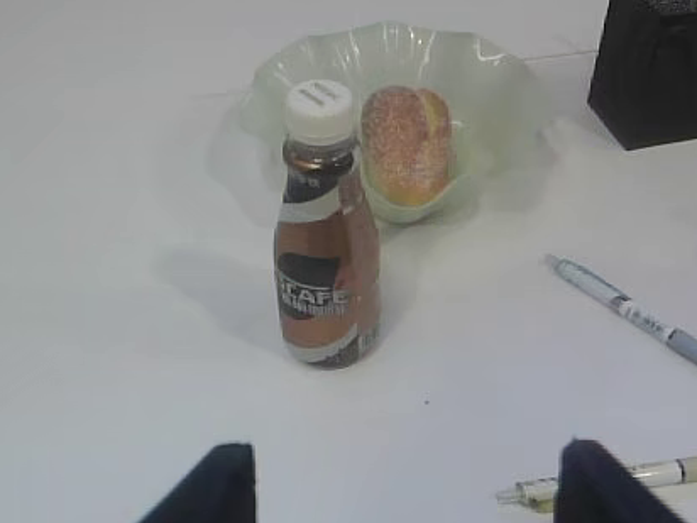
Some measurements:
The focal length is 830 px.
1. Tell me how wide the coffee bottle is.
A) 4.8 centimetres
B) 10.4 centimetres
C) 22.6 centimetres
A) 4.8 centimetres
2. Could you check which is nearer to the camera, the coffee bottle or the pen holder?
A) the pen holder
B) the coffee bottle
B) the coffee bottle
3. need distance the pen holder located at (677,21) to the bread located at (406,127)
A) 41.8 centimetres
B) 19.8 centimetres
B) 19.8 centimetres
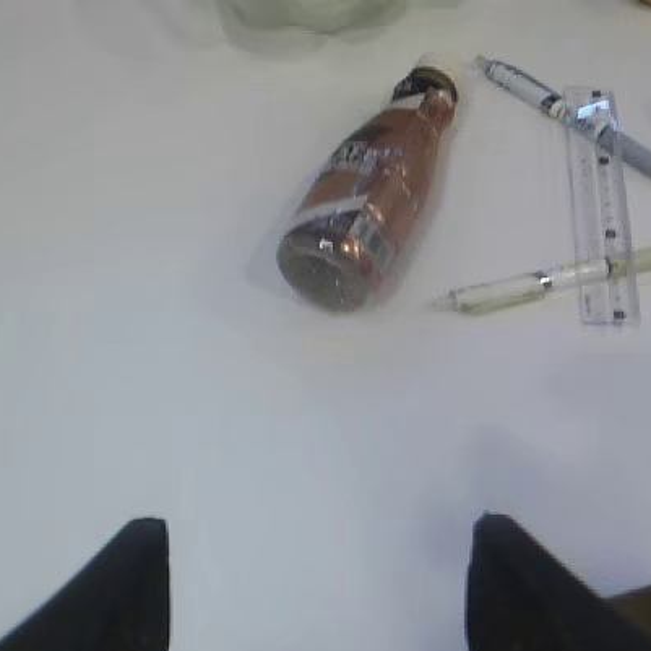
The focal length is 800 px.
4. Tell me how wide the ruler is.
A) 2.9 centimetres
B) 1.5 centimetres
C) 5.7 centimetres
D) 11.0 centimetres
A) 2.9 centimetres
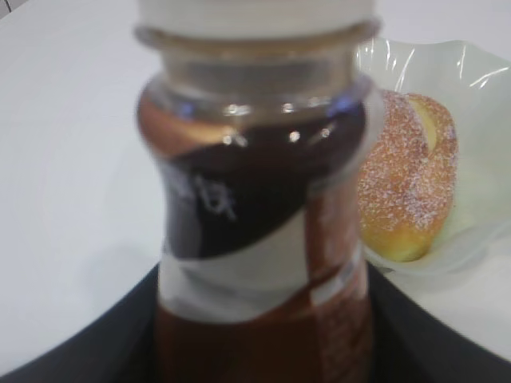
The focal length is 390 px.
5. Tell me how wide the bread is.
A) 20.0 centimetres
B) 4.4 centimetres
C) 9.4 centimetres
B) 4.4 centimetres
